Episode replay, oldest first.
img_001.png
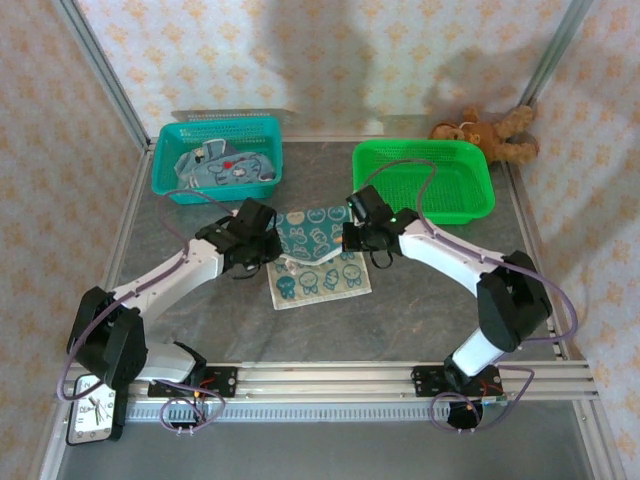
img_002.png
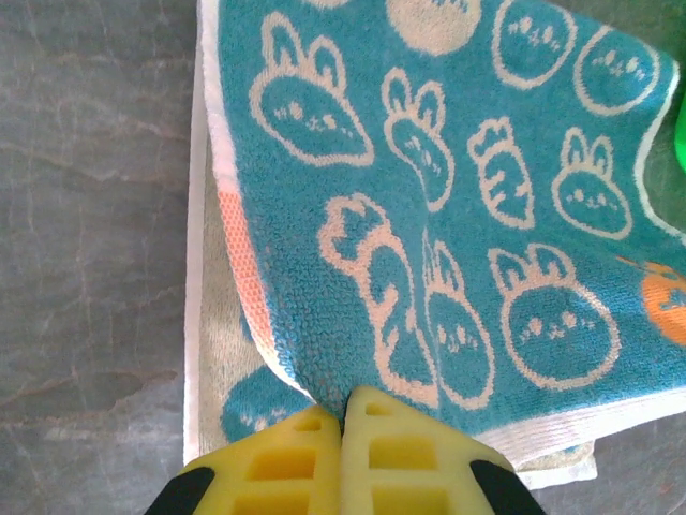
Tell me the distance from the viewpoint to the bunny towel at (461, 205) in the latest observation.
199 mm.
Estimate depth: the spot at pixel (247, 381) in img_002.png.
180 mm.
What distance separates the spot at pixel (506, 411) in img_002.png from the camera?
155 mm.
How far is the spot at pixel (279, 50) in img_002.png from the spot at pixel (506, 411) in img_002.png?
155 mm.
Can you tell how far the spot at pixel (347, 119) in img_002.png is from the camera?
161 mm.
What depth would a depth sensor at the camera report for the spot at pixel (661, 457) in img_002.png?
306 mm.
